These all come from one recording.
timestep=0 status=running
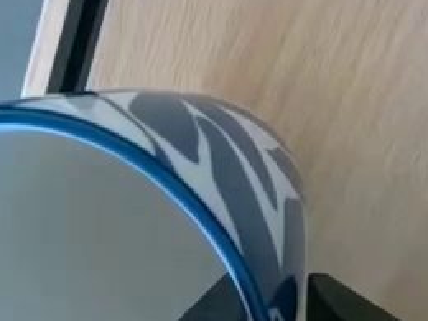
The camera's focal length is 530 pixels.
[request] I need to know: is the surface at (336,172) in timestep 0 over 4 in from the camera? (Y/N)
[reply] Y
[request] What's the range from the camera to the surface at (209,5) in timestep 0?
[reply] 7.0 in
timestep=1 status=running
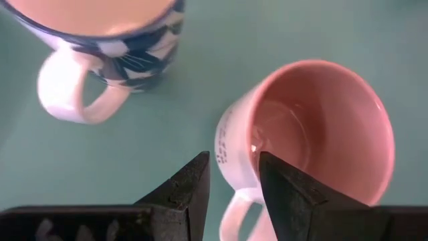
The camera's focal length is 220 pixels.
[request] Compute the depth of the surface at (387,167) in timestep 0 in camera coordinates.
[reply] 6.7 in
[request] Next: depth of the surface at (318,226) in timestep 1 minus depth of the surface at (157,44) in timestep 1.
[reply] -2.1 in
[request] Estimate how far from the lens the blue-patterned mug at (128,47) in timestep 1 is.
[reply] 3.9 in
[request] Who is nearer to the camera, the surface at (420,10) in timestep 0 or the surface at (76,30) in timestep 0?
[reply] The surface at (420,10) in timestep 0
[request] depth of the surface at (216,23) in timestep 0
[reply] 7.0 in
